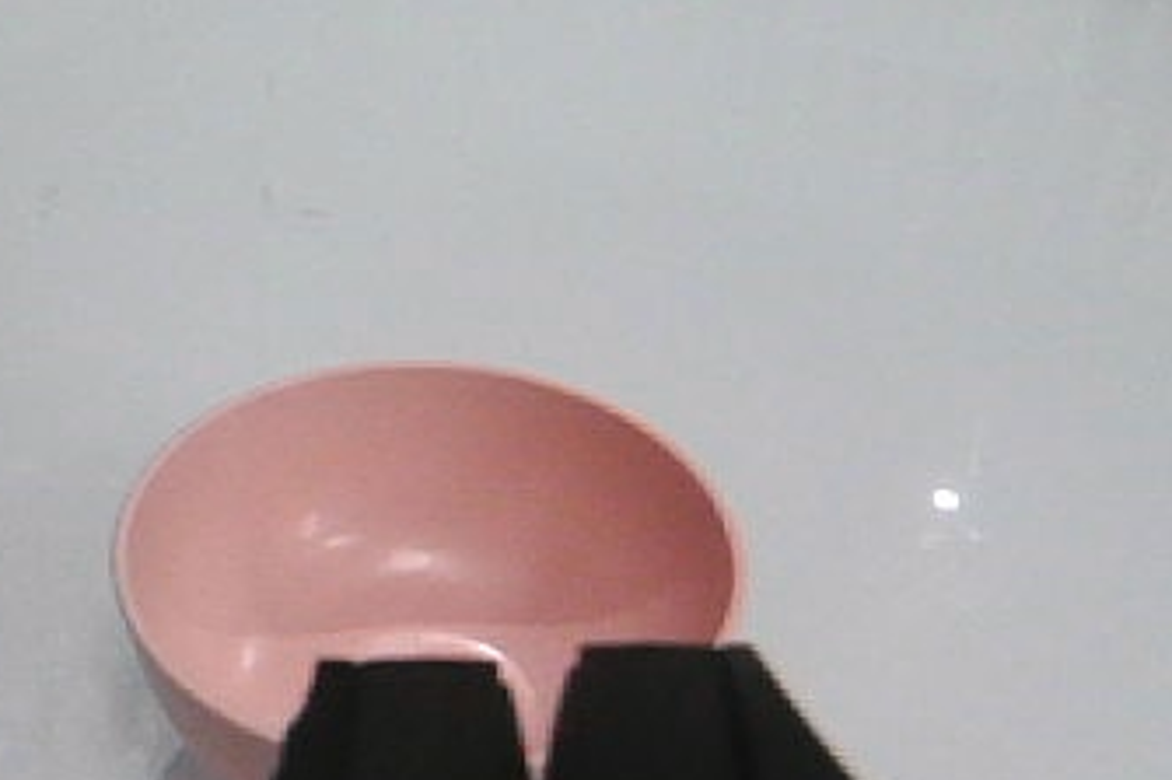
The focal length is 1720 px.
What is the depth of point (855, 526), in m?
0.474
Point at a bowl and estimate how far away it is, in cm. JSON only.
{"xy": [463, 512], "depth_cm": 42.3}
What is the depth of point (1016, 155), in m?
0.679
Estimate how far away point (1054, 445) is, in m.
0.513
